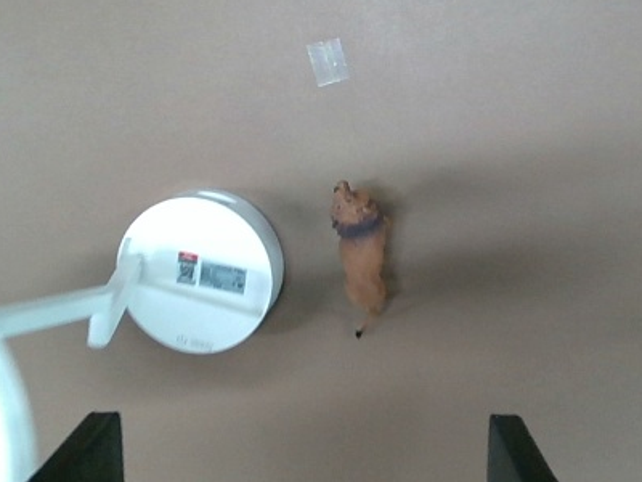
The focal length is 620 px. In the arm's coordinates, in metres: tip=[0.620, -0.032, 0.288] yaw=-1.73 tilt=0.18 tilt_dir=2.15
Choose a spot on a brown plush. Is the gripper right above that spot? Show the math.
Brown plush: at (358, 219)
Going straight down, the gripper lands at: (380, 213)
Offset right in the picture ≈ -0.013 m
Offset up in the picture ≈ -0.001 m
Picture right, in the arm's axes = (cos(yaw), sin(yaw)) = (cos(-1.73), sin(-1.73)) = (-0.159, -0.987)
Picture up, in the arm's axes = (-sin(yaw), cos(yaw)) = (0.987, -0.159)
Move = offset right * picture right + offset up * picture up = -0.013 * (-0.159, -0.987) + (-0.001) * (0.987, -0.159) = (0.001, 0.013) m
Target = tip + move = (0.620, -0.032) + (0.001, 0.013) = (0.621, -0.019) m
Length of the move = sqrt(0.001^2 + 0.013^2) = 0.013 m
Lined up (within 0.02 m)? 0.013 < 0.02, so yes
